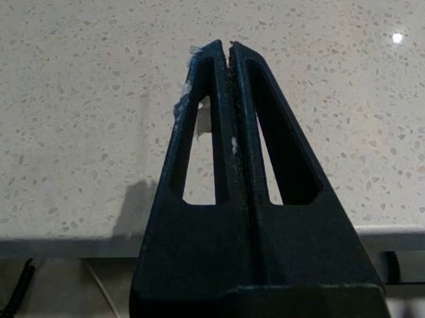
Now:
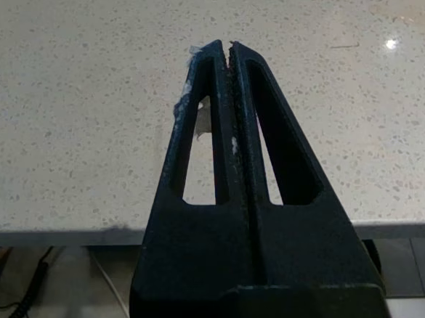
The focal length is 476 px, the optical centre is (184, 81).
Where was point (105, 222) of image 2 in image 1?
[66, 227]
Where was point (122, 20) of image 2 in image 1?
out of view
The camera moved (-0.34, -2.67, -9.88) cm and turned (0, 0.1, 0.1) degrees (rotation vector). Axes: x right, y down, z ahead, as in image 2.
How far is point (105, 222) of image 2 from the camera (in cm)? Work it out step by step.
Match in image 1: (66, 227)
Lens distortion: small
Without the rotation = (66, 227) rotated by (0, -0.1, -0.1) degrees = (65, 227)
Shift in x = 65 - 105 = -40 px
Pixels from centre = 65 - 184 = -119 px
Depth = (focal length · move right - pixels from centre · move ahead) / shift = (476 · (-0.34) - (-119) · (-9.88)) / (-40) = (-161.84 - 1175.72) / (-40) = -1337.56 / (-40) = 33.4 cm
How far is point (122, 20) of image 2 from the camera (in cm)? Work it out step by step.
Match in image 1: out of view, so can't triangulate
Estimated depth ≈ 43.1 cm
